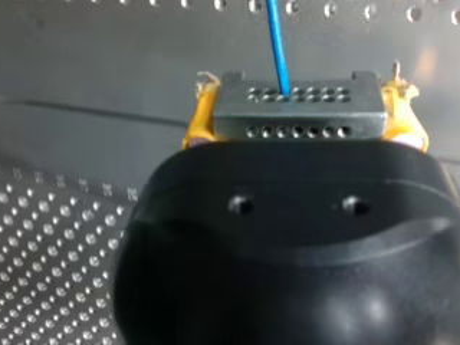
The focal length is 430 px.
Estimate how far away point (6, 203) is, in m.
0.342
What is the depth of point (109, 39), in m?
0.260
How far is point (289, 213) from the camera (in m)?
0.089
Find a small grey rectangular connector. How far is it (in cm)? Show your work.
Location: (332, 109)
Edges: (216, 105), (384, 105)
Apparent span = 384 − 216 = 168 px
True span ≈ 5.6 cm
Distance from the camera = focal length × true span ÷ apparent span = 430 × 5.6 ÷ 168 = 14.3 cm
